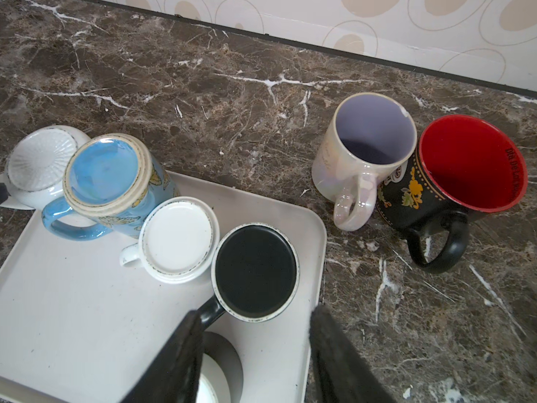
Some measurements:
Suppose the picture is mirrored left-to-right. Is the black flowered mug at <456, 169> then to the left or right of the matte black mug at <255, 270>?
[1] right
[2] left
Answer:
[2] left
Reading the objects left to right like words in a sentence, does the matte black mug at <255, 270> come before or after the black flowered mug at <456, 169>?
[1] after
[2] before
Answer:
[2] before
